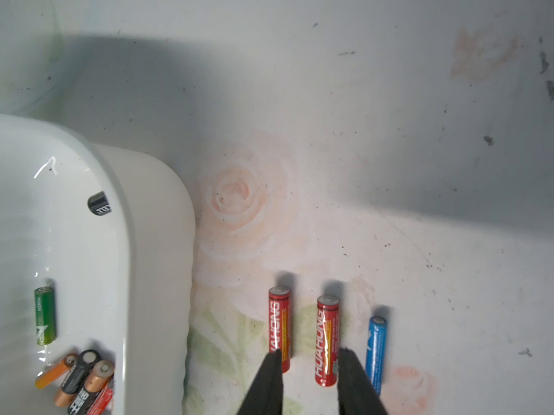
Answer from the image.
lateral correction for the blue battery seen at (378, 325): right
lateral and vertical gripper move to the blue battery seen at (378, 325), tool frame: right by 43 mm and down by 37 mm
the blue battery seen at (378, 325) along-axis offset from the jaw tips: 46 mm
